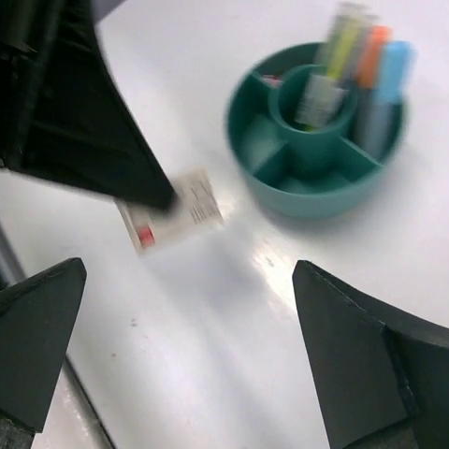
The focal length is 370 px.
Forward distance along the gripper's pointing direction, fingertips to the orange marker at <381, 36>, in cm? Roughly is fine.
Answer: about 21 centimeters
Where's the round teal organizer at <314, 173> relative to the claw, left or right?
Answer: right
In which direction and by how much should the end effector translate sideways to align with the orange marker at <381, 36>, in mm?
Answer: right 145 millimeters
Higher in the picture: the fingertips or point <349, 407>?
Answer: the fingertips
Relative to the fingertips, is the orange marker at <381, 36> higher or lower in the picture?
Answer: higher
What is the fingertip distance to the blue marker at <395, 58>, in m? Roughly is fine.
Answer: about 0.24 meters
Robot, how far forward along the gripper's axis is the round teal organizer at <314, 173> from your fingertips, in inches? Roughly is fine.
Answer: about 7 inches
